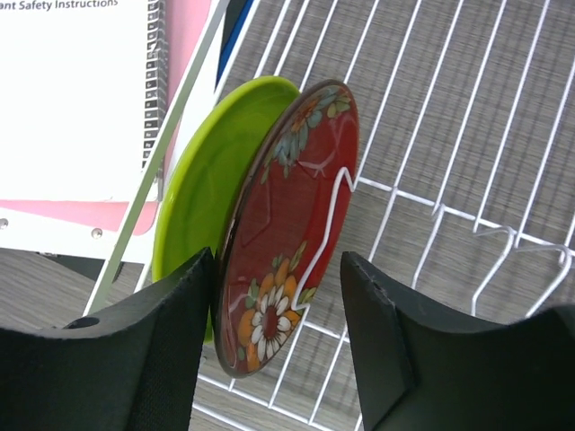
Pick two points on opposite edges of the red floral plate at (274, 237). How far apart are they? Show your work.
True size ~ 14.2 cm
Edges: (227, 372), (335, 81)
Size in pixels = sqrt((335 - 227)**2 + (372 - 81)**2) = 310 px
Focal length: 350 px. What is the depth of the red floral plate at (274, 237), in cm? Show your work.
Depth = focal length * true size / size in pixels = 350 * 14.2 / 310 = 16.0 cm
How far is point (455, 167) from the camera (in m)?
0.269
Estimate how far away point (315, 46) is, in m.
0.286
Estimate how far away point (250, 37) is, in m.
0.291
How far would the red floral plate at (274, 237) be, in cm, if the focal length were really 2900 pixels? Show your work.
Depth = focal length * true size / size in pixels = 2900 * 14.2 / 310 = 132.8 cm
